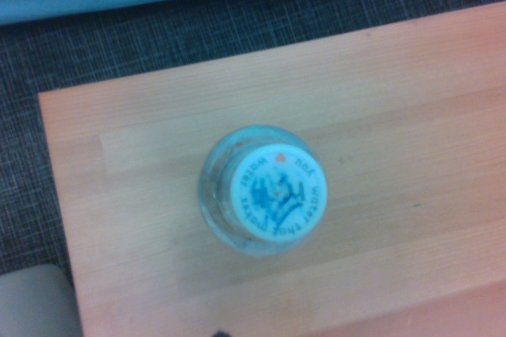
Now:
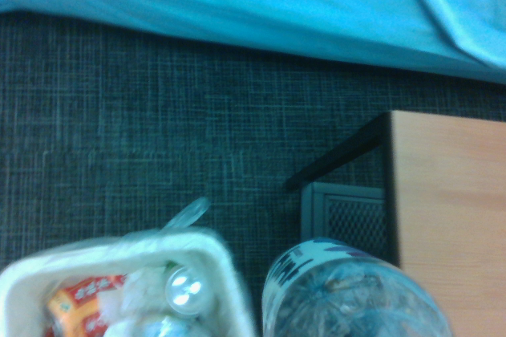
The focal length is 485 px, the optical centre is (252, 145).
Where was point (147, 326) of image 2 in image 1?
out of view
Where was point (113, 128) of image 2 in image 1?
out of view
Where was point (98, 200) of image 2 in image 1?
out of view
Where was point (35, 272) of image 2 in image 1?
out of view
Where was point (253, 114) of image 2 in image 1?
hidden
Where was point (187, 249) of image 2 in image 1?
out of view
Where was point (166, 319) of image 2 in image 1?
out of view
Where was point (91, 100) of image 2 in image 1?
out of view
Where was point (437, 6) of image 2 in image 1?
out of view
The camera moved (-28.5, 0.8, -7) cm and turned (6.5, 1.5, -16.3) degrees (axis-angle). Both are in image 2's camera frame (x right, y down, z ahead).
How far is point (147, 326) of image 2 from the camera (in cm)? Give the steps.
Match in image 1: out of view, so can't triangulate
Depth ≈ 51.7 cm
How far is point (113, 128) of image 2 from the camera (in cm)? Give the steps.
Match in image 1: out of view, so can't triangulate
Depth ≈ 84.9 cm
